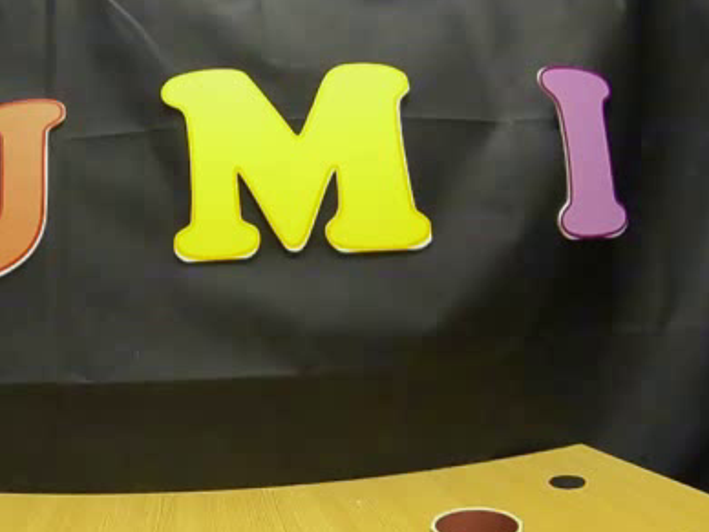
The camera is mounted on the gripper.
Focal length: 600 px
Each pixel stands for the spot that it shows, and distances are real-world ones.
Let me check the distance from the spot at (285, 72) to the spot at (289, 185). About 19.5 centimeters
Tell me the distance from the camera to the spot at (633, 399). About 91.4 centimeters
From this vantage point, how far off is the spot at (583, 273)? About 89.5 centimeters
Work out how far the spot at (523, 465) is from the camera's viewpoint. About 82.2 centimeters
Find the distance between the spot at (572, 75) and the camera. About 89.1 centimeters
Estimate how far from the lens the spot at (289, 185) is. About 78.6 centimeters
